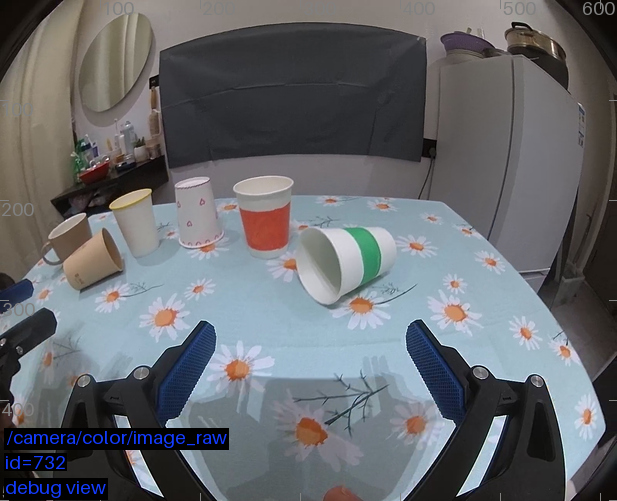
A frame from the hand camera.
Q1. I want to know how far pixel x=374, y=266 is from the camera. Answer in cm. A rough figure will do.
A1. 22cm

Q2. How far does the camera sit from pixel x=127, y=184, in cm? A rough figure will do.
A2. 68cm

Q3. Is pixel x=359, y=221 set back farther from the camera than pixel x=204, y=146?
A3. no

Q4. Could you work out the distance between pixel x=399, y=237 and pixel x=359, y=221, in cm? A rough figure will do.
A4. 8cm

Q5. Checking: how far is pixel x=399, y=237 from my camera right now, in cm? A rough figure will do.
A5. 35cm

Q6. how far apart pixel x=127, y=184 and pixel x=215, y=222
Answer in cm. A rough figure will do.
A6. 70cm

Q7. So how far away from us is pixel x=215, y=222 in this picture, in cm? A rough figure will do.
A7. 33cm

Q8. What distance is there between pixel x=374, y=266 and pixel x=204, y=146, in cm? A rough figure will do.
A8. 98cm

